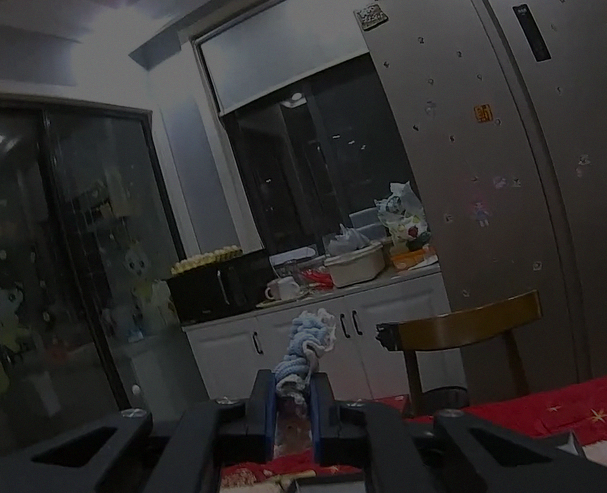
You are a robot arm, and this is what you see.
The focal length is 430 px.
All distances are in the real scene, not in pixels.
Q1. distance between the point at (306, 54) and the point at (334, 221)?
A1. 3.0 ft

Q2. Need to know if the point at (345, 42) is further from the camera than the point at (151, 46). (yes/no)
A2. no

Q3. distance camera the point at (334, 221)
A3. 7.6 ft

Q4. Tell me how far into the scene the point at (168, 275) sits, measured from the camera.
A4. 7.8 ft

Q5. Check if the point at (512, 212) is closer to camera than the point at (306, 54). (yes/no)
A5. yes

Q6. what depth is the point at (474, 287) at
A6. 4.3 ft

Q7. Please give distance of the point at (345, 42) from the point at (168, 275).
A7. 5.2 ft

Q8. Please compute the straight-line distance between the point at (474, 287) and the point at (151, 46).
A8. 7.7 ft

